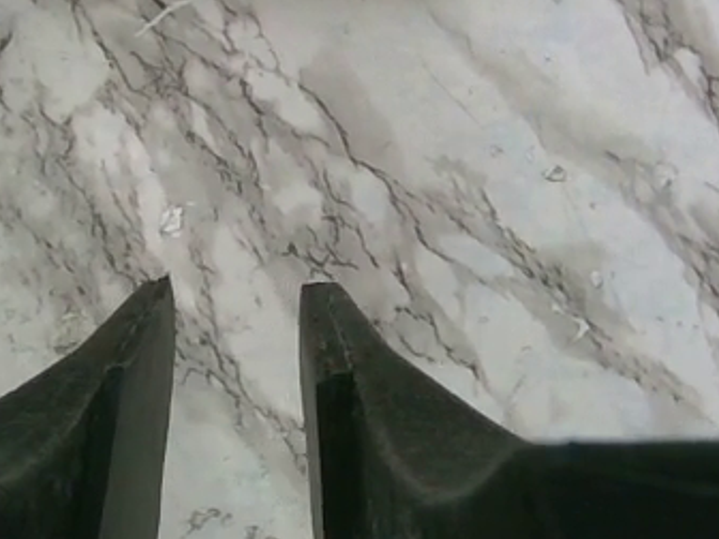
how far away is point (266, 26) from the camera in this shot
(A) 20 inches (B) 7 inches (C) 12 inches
C
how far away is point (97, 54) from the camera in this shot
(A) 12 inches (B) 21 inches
A
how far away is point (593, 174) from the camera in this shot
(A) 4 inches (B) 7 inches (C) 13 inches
C
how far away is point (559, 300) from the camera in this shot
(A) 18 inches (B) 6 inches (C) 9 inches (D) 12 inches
D
